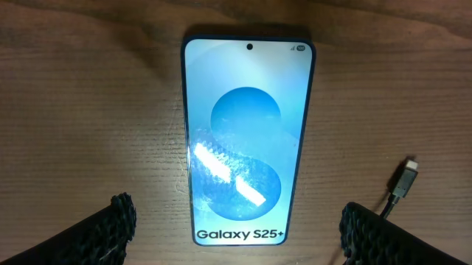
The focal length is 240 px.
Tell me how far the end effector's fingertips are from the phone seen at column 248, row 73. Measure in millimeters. 79 mm
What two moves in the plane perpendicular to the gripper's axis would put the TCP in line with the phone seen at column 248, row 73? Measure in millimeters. 7 mm right / 42 mm up
